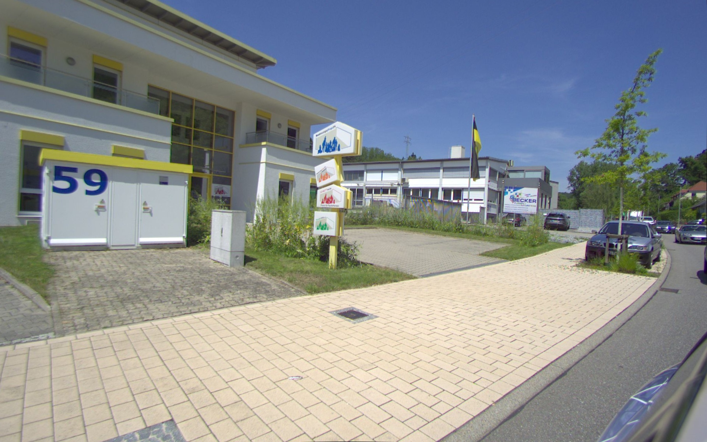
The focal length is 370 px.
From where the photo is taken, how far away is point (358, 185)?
47.6 metres

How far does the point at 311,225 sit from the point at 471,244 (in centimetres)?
918

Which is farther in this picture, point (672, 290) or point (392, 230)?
point (392, 230)

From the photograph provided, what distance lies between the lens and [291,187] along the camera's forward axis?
67.7 feet

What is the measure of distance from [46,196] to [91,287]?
141 inches

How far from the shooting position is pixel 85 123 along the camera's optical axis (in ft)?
41.0

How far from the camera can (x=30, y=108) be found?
11.3 meters

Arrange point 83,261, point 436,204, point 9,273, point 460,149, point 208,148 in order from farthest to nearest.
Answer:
point 460,149 → point 436,204 → point 208,148 → point 83,261 → point 9,273

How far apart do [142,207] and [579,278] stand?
34.7ft

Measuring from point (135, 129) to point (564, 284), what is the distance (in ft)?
48.4

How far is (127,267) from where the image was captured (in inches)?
274

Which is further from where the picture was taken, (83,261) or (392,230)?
(392,230)

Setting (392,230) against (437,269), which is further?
(392,230)

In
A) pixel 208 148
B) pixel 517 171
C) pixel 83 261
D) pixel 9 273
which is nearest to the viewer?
pixel 9 273

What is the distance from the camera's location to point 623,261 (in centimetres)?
1020

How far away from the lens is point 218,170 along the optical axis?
18.9 meters

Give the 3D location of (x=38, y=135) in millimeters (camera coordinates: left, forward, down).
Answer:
(9741, 11465, -2450)

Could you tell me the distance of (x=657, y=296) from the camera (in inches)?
282

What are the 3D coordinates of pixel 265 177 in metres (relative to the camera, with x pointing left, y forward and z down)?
(4.33, 18.95, -1.97)

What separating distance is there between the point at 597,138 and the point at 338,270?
9.18m

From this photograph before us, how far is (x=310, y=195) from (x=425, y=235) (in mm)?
10716

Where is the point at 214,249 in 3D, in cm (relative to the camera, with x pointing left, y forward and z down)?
(306, 832, 72)

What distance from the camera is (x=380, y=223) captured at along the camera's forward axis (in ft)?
74.5
